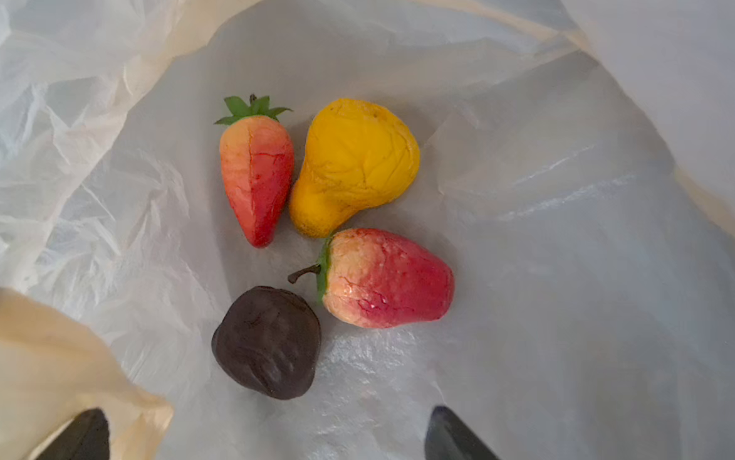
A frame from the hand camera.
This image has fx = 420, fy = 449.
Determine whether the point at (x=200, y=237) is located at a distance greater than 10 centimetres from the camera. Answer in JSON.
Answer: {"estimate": true}
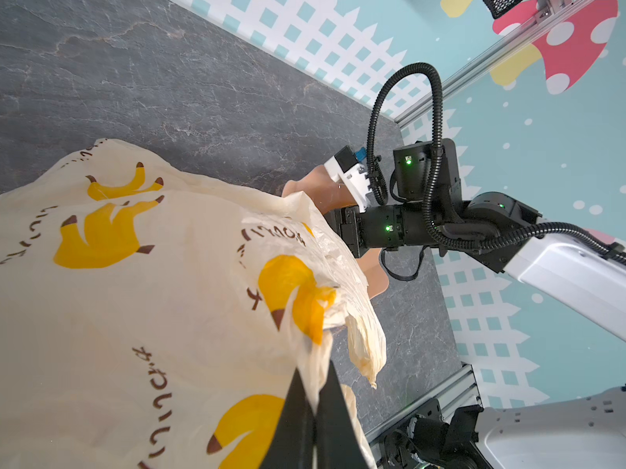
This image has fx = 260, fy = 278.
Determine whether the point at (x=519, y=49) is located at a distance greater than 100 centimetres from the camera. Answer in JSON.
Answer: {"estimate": false}
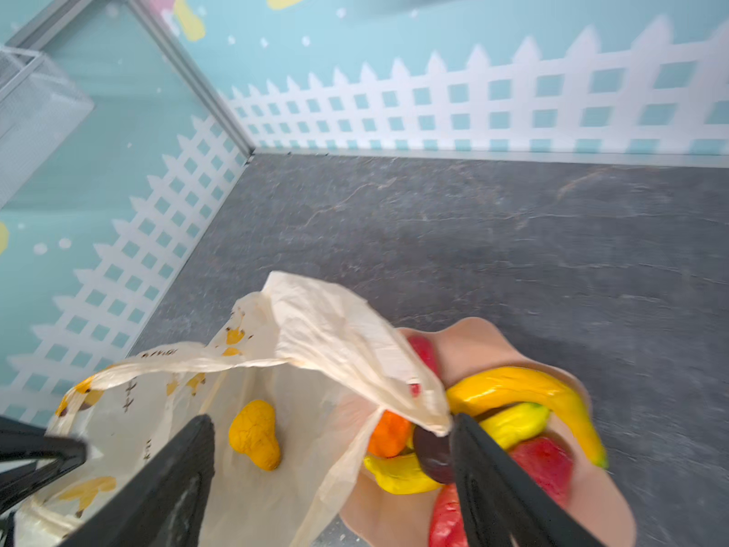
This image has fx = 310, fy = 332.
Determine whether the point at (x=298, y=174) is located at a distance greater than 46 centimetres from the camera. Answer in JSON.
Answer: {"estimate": true}
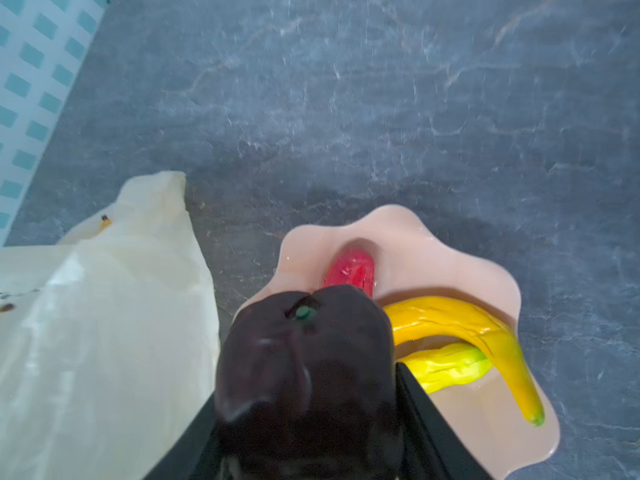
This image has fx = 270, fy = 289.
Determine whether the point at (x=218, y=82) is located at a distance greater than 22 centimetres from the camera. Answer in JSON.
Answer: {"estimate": true}
